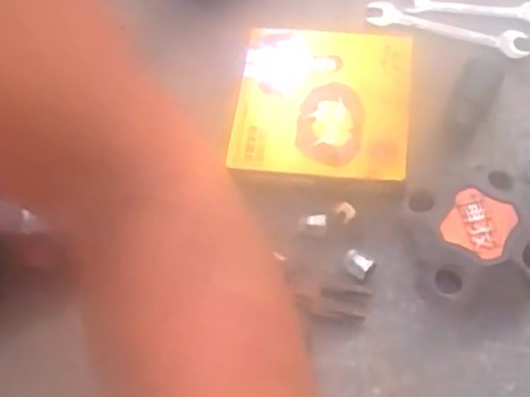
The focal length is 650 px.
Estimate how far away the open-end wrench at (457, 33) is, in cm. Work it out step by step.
Opposite edges: (371, 15), (529, 53)
Actual size parallel to the image plane ~ 16.8 cm
Apparent size = sqrt((529 - 371)**2 + (53 - 15)**2) = 163 px
Depth = focal length * actual size / apparent size = 650 * 16.8 / 163 = 67.0 cm
